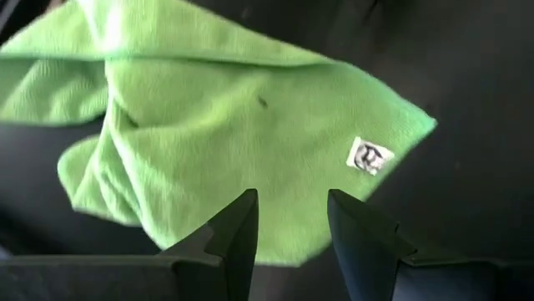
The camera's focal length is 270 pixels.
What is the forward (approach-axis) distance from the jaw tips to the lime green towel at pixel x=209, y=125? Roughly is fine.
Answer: About 0.07 meters.
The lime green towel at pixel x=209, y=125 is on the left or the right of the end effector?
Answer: Left.
